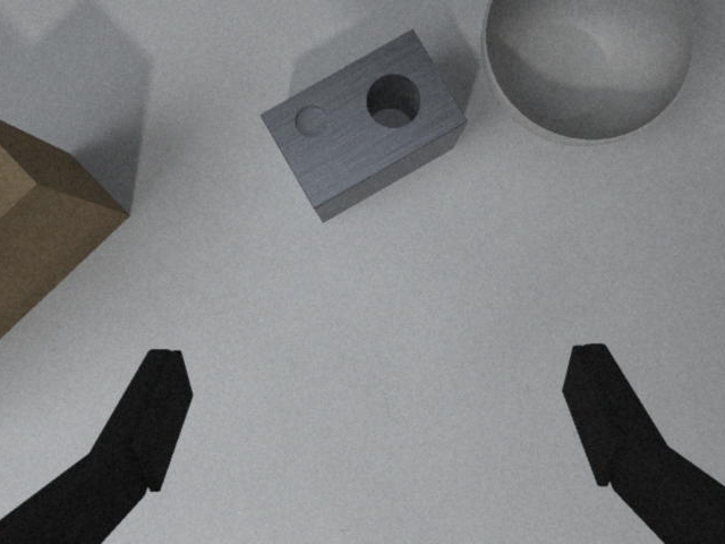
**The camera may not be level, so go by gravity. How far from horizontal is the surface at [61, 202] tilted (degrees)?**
90

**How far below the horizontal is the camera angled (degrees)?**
87

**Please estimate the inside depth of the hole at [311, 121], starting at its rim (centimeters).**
0.3

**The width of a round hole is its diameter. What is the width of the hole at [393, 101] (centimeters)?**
2.3

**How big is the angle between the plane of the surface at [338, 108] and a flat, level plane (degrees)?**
0

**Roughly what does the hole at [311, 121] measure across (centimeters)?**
1.4

